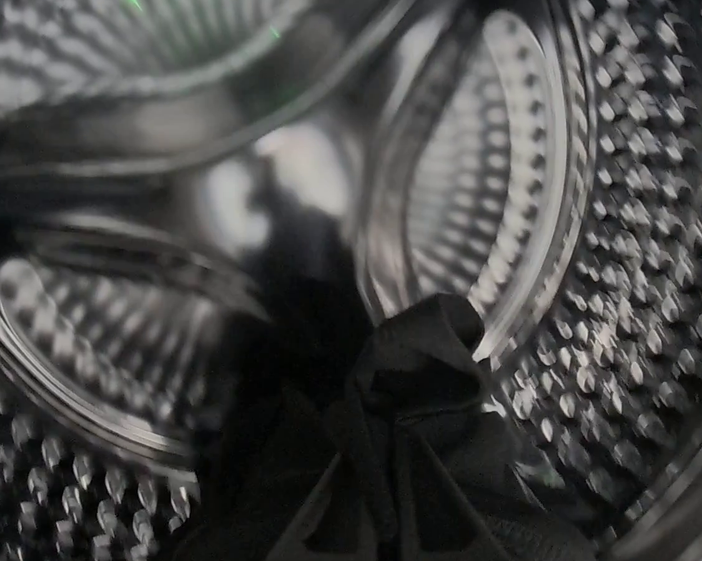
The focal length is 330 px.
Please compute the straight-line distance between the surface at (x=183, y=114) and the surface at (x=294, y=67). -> roughly 5.7 cm
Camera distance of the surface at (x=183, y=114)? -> roughly 13.3 cm
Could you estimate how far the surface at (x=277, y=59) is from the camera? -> roughly 13.2 cm
